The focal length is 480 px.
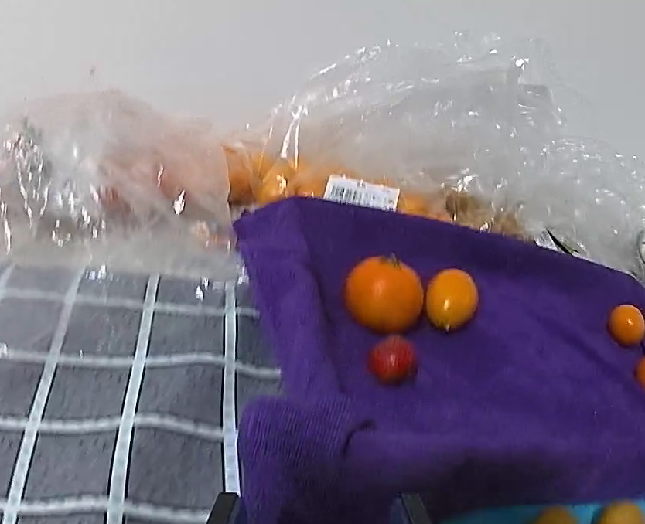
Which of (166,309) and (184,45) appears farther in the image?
(184,45)

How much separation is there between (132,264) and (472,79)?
0.358 m

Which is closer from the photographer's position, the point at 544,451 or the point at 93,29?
the point at 544,451

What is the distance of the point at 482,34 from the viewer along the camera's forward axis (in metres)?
0.427

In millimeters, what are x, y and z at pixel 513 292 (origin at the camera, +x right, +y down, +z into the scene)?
(145, 18, 345)

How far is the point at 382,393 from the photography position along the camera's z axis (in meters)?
0.214

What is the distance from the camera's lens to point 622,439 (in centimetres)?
17.6

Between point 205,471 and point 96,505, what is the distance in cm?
4.3

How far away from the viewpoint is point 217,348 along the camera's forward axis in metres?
0.216

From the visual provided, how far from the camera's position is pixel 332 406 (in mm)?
148

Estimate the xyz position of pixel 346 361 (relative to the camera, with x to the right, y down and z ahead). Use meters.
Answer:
(0.011, 0.048, 0.226)

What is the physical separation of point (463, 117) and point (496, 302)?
20.1 cm

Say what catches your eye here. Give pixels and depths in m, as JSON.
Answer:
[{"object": "purple towel", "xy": [513, 406], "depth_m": 0.229}]

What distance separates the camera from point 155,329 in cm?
22.2

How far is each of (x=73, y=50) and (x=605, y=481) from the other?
0.503 m

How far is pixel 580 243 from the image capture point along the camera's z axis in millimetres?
405

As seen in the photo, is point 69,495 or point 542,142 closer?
point 69,495

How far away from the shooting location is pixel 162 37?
0.381 metres
